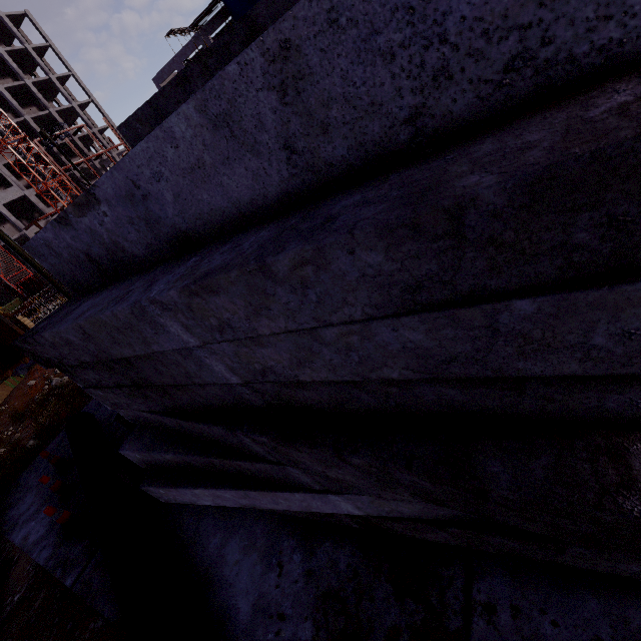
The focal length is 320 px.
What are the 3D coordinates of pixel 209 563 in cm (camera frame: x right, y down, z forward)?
(-103, 226, 298)

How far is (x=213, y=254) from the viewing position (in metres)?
1.40

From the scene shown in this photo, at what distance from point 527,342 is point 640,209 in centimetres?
38

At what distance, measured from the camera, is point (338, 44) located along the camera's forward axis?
93 cm

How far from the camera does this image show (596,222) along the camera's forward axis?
2.08ft

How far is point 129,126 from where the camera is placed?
3287mm

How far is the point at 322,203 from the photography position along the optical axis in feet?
3.85

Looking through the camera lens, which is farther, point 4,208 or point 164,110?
point 4,208

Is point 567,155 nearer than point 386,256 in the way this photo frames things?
Yes

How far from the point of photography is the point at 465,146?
900mm

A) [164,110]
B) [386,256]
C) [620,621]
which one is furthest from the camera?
[164,110]

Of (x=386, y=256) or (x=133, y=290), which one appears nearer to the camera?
(x=386, y=256)

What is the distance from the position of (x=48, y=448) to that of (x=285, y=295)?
8.17 metres

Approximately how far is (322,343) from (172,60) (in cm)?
4174

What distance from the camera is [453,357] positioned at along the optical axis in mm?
997

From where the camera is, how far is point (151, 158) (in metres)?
1.47

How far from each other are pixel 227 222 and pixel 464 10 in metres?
1.15

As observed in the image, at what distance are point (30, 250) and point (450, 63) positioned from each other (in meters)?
3.18

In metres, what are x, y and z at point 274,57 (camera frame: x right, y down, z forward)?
(-0.14, -0.83, 1.01)

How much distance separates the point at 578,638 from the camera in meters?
1.67

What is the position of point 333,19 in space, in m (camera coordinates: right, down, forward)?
(0.03, -0.84, 0.89)

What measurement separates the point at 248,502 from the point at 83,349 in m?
1.58

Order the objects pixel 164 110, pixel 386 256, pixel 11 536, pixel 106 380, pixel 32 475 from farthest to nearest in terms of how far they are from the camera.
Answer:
pixel 32 475
pixel 11 536
pixel 164 110
pixel 106 380
pixel 386 256
